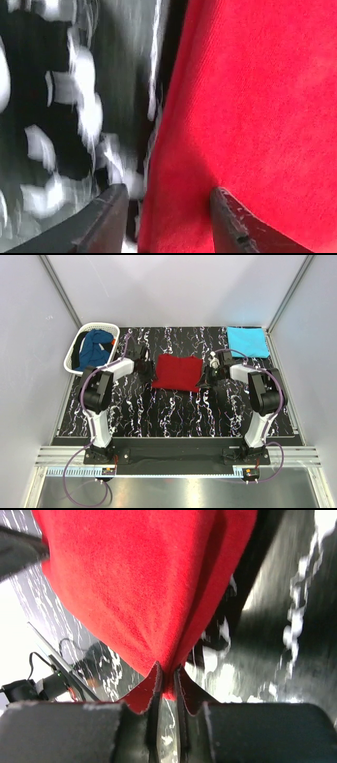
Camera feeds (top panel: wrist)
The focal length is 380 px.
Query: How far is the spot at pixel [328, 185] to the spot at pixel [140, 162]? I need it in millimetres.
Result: approximately 85 millimetres
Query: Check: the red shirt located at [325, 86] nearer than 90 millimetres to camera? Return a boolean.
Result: false
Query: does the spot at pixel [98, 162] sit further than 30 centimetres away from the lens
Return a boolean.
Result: false
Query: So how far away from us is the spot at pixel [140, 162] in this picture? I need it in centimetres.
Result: approximately 15.0 centimetres
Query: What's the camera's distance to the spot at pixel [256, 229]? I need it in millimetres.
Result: approximately 98 millimetres
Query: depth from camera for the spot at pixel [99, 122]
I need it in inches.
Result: approximately 5.4 inches
